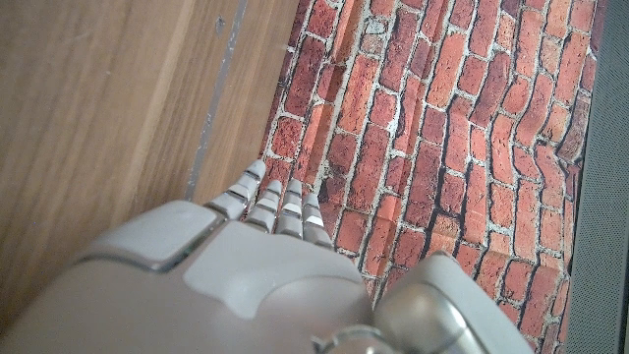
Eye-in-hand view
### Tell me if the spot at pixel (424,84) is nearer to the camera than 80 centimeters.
yes

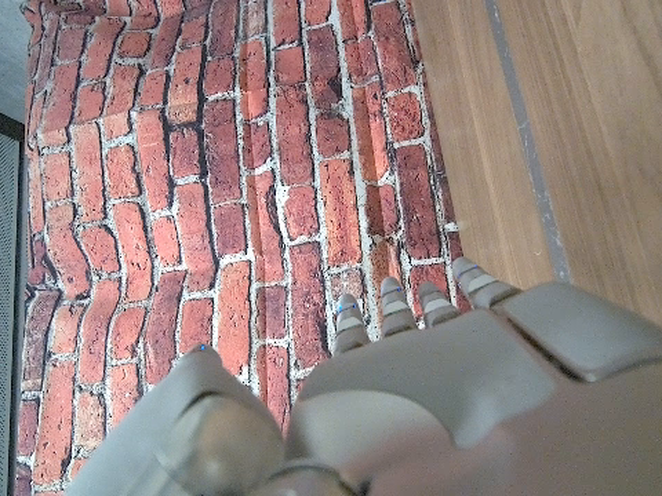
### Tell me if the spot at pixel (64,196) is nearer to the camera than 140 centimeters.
yes

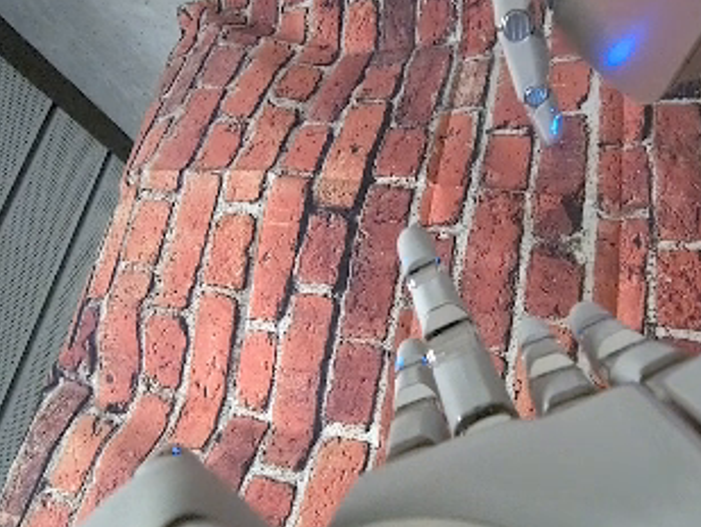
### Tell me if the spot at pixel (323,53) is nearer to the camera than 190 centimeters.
yes

